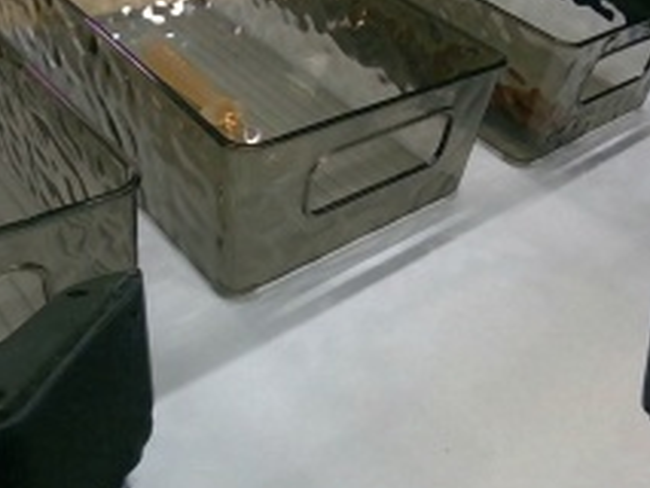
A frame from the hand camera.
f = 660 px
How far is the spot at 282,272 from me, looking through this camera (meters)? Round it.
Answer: 0.28 meters
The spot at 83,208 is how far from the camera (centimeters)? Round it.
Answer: 19 centimeters
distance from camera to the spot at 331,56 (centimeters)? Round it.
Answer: 40 centimeters
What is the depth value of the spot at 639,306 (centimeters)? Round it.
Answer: 30 centimeters
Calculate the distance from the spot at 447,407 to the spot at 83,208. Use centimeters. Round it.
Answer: 15 centimeters
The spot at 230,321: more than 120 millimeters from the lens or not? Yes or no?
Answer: Yes
